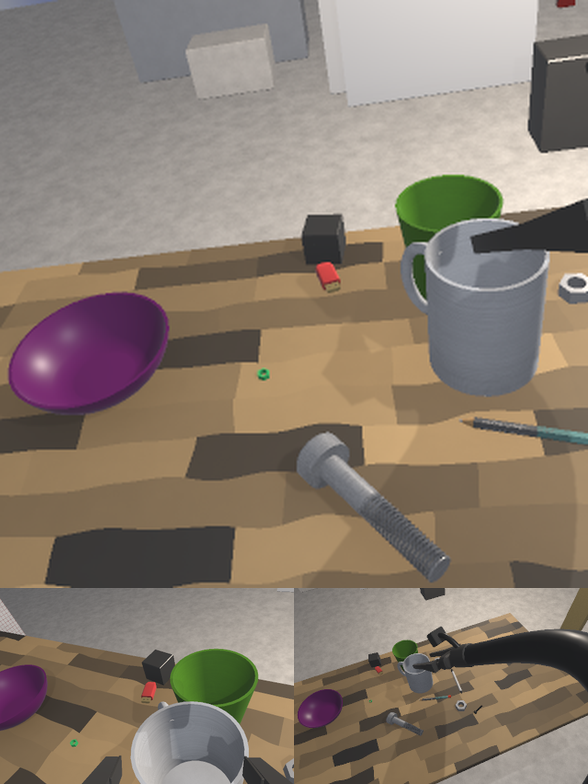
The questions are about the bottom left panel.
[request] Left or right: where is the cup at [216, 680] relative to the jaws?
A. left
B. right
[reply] B
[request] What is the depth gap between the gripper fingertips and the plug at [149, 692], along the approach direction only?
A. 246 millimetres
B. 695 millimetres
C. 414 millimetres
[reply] A
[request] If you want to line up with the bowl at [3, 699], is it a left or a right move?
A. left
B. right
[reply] A
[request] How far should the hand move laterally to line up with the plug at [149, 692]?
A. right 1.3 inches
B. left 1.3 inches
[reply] B
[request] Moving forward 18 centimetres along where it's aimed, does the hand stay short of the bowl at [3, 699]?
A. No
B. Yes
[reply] B
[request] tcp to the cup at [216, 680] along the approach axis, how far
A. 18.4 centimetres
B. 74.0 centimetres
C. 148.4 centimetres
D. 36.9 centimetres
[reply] A
